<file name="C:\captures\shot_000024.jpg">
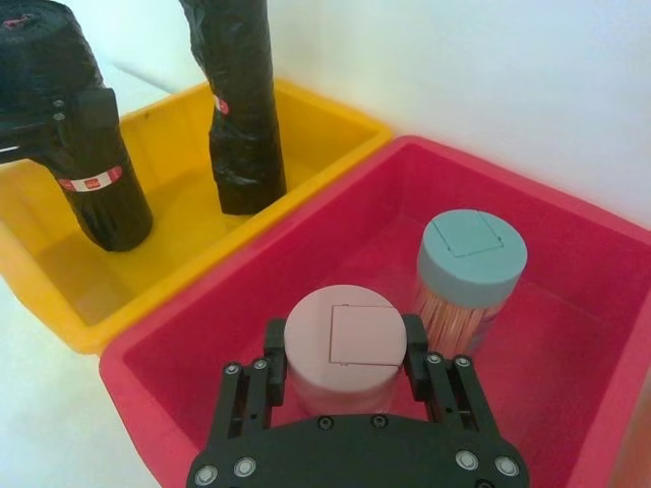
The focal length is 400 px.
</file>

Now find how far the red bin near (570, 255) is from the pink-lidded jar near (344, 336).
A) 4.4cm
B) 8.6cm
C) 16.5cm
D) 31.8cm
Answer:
C) 16.5cm
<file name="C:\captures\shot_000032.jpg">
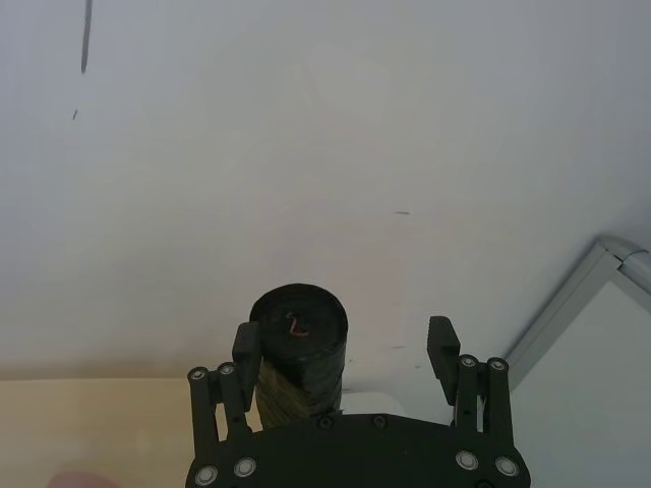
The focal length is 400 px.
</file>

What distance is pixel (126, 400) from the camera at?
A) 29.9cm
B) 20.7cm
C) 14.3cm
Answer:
A) 29.9cm
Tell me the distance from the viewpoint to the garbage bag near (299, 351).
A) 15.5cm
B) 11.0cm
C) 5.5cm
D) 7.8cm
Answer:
A) 15.5cm
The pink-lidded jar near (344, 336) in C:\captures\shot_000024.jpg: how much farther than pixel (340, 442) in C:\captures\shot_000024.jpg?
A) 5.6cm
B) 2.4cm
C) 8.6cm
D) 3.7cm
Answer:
A) 5.6cm
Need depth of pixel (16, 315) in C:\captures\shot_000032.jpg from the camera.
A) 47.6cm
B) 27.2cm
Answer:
B) 27.2cm
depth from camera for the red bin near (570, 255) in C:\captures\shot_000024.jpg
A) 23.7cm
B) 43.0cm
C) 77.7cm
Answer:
A) 23.7cm
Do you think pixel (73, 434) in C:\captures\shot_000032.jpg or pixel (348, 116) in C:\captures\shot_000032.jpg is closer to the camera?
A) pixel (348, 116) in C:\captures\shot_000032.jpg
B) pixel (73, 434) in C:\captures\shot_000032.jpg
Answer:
A) pixel (348, 116) in C:\captures\shot_000032.jpg
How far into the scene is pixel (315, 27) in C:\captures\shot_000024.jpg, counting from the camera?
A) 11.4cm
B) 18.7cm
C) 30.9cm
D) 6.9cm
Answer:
C) 30.9cm
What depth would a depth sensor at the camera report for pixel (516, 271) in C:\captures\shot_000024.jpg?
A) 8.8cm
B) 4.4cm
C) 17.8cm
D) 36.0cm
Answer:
C) 17.8cm
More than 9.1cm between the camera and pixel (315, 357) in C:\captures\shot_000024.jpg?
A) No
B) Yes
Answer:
B) Yes
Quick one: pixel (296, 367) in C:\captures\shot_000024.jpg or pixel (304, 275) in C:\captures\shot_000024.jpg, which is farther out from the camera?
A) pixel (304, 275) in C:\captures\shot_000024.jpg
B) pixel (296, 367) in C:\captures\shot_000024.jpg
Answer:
A) pixel (304, 275) in C:\captures\shot_000024.jpg
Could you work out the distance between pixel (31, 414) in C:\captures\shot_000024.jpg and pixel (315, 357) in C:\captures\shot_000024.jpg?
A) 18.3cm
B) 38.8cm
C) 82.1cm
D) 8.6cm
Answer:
A) 18.3cm
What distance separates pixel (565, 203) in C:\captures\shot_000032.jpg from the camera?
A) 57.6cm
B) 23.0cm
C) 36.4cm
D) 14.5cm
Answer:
C) 36.4cm
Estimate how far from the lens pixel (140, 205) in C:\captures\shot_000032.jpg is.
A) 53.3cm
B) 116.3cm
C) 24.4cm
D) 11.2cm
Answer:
C) 24.4cm
